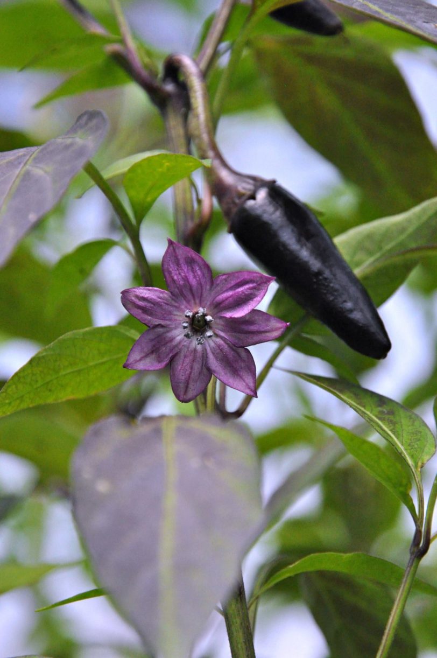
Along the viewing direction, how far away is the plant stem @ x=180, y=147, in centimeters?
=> Maybe 20.8 cm.
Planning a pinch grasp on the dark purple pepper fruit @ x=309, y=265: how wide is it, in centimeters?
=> Close to 1.1 cm.
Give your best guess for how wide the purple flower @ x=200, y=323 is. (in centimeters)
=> Approximately 2.6 cm.
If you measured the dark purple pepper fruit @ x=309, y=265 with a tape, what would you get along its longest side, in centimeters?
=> 3.4 cm or so.
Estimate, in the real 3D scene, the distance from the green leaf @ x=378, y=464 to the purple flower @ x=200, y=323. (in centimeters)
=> Estimated: 3.7 cm.
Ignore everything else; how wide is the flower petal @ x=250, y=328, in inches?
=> Roughly 0.2 in.
